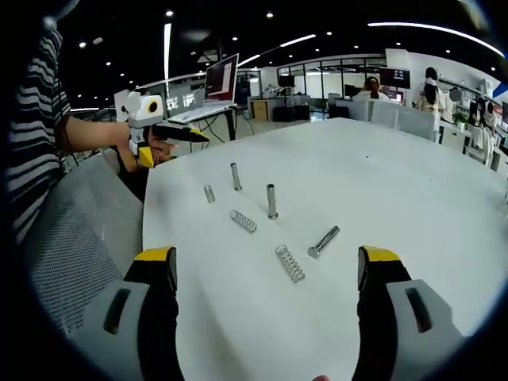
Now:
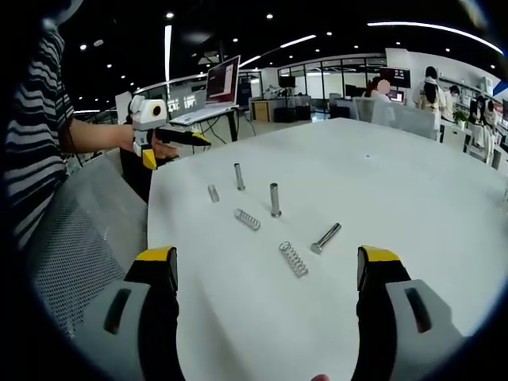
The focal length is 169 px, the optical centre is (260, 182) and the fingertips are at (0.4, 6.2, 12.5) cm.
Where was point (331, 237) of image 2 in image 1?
[329, 240]
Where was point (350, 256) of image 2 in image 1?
[349, 259]
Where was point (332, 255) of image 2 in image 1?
[331, 259]
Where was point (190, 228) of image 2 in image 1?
[186, 229]
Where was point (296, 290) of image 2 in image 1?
[294, 294]
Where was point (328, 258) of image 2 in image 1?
[326, 262]
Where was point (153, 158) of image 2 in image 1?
[150, 156]
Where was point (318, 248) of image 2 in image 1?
[316, 252]
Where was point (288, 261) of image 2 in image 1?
[284, 265]
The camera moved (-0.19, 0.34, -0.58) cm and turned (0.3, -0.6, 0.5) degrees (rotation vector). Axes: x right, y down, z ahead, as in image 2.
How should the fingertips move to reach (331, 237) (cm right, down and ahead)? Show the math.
In image 1: (329, 240)
Lens distortion: small
With the camera's turn undone = (329, 240) rotated by (-0.3, 0.6, -0.5) degrees = (332, 241)
Parallax in y = 241 - 237 = 4 px, too small to triangulate
Estimated depth ≈ 22.4 cm
Right of the camera ≈ 10.5 cm
Down from the camera ≈ 8.1 cm
Offset = (right, down, depth) - fingertips = (10.5, 8.1, 22.4) - (0.4, 6.2, 12.5) = (10.1, 1.9, 9.9) cm
Between the fingers? no
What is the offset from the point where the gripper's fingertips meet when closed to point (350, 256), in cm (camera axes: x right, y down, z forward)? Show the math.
In image 1: (349, 259)
Lens distortion: too large to triangulate
Estimated depth ≈ 18.6 cm
Right of the camera ≈ 12.0 cm
Down from the camera ≈ 10.0 cm
Offset = (right, down, depth) - fingertips = (12.0, 10.0, 18.6) - (0.4, 6.2, 12.5) = (11.6, 3.8, 6.1) cm
Between the fingers? no
